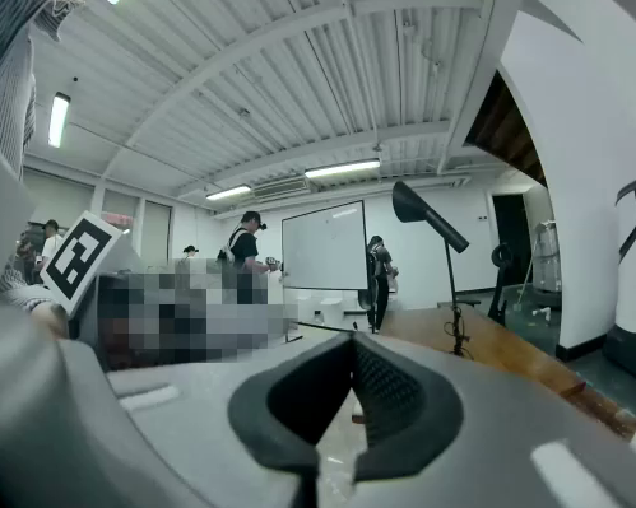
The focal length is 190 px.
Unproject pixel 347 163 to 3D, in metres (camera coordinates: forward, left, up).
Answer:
(2.685, -0.413, 1.364)

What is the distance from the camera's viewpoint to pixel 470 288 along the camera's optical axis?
311.3 centimetres

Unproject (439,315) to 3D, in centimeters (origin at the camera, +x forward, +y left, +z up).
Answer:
(103.6, -74.1, -40.1)

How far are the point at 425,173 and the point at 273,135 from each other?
9.776ft

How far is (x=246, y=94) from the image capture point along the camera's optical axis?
176.9 cm

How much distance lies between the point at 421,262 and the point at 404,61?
338.2cm

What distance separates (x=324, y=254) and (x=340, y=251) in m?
0.22

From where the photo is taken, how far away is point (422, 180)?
10.402 ft

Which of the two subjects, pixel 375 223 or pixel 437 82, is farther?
pixel 375 223

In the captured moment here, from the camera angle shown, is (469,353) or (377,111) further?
(377,111)

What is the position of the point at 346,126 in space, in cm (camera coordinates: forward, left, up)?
(230.9, -33.7, 175.6)

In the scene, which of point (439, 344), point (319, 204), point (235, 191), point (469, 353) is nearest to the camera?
point (469, 353)

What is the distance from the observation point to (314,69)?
1449 mm

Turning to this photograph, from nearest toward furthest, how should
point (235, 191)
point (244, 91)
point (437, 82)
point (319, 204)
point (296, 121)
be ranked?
point (437, 82), point (244, 91), point (296, 121), point (235, 191), point (319, 204)

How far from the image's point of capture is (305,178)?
3.66 meters

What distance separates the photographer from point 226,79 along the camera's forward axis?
59.74 inches

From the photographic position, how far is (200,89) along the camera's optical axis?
1.58 metres

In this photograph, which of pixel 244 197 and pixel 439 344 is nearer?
pixel 439 344

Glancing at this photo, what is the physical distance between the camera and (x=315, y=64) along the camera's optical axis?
53.67 inches

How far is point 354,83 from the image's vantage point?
5.166 feet

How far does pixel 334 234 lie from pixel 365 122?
1.63 m

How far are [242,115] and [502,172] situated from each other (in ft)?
16.47

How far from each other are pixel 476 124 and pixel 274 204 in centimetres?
413.2
